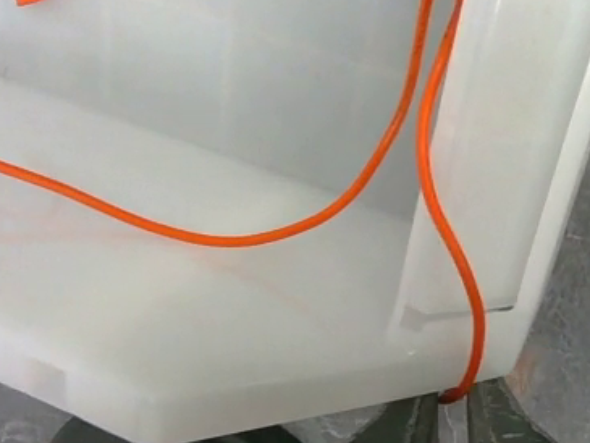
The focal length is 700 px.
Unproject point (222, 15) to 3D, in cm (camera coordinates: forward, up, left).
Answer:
(16.0, 4.4, 1.4)

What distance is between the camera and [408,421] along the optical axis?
103mm

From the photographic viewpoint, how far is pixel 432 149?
9.9cm

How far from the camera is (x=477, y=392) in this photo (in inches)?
4.48

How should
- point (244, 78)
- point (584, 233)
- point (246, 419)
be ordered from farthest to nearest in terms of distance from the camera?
1. point (244, 78)
2. point (584, 233)
3. point (246, 419)

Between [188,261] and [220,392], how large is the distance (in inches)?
1.29

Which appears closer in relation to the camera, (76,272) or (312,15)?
(76,272)

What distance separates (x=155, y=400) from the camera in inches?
3.74

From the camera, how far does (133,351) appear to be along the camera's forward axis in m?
0.102

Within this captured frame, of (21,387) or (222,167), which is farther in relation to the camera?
(222,167)

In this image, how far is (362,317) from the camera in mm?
115

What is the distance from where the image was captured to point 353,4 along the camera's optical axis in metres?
0.144

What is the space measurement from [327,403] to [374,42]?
76 millimetres

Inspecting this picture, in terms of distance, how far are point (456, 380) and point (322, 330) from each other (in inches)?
0.98

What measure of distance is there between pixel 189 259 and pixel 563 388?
87 mm

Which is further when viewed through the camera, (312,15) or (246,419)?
(312,15)

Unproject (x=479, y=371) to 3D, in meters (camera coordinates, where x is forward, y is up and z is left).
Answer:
(0.116, -0.026, -0.032)

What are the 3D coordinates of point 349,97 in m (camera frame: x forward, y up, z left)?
(0.150, 0.026, -0.012)

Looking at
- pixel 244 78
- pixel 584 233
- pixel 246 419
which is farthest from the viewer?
pixel 244 78

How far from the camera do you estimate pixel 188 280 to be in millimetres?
120

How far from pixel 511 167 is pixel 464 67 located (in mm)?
18

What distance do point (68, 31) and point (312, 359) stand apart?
0.371 feet

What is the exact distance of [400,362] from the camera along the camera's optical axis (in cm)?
10.8
